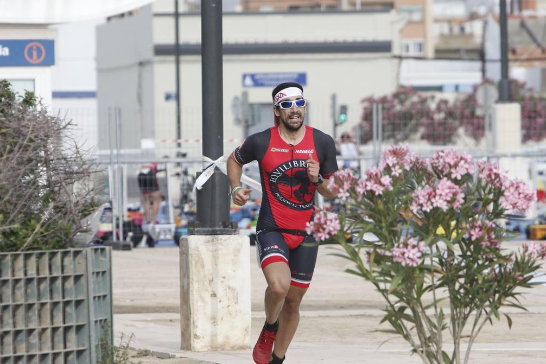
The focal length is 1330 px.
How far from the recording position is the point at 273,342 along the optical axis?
27.2 feet

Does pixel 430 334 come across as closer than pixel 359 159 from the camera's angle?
Yes

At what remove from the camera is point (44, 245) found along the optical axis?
5.52 metres

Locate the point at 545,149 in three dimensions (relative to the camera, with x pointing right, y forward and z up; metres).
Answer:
(6.09, 29.75, 0.73)

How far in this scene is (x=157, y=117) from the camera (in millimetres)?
56470

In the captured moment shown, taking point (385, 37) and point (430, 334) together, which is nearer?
point (430, 334)

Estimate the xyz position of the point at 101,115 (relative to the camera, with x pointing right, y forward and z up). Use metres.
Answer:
(-3.59, 27.97, 1.39)

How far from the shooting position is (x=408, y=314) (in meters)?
5.31

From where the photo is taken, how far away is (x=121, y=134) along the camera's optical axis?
26.6 metres

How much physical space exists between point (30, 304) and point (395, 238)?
4.83 ft

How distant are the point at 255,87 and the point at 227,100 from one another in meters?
2.27

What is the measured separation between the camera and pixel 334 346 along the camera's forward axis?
11147mm

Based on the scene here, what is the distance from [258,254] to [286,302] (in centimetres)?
35

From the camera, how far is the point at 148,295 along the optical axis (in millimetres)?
16915

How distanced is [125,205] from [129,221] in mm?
320

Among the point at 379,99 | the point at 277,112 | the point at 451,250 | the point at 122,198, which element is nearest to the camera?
the point at 451,250

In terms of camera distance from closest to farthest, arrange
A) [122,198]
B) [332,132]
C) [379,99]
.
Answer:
[122,198], [332,132], [379,99]

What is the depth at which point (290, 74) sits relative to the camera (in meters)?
64.4

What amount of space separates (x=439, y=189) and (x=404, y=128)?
3239 cm

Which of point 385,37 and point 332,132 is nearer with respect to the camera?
point 332,132

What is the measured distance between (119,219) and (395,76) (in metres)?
39.7

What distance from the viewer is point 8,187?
542 cm

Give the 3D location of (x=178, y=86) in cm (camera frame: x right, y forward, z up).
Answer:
(-386, 5488, 392)
